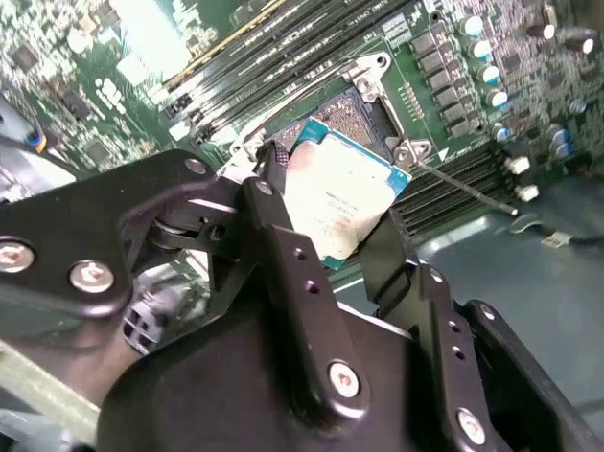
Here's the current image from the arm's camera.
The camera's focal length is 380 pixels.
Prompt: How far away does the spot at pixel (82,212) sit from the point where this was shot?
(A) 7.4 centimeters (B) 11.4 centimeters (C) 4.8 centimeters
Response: A

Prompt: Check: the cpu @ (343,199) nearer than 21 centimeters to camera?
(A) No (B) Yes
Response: B

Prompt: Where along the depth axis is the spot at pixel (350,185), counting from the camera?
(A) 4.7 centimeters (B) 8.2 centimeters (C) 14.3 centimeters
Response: C

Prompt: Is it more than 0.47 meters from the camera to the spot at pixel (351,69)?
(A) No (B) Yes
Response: A

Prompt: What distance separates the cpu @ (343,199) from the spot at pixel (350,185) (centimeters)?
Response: 0.6 centimeters

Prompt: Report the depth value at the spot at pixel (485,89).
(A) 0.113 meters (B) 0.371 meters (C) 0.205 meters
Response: C

